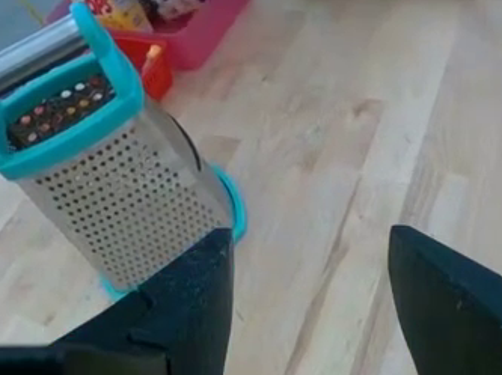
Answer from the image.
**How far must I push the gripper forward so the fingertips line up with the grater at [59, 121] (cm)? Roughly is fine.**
24 centimetres

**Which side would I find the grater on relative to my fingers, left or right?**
left

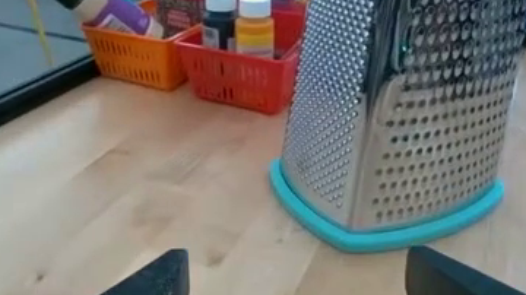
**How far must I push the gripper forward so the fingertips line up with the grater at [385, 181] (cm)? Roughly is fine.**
16 centimetres

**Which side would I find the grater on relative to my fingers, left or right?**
right

